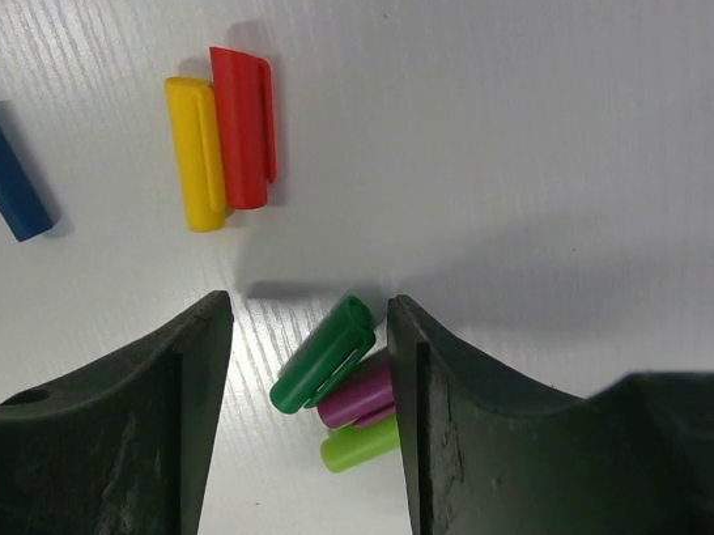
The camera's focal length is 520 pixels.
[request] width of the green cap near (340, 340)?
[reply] Close to 15 millimetres.
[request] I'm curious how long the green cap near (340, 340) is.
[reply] About 41 millimetres.
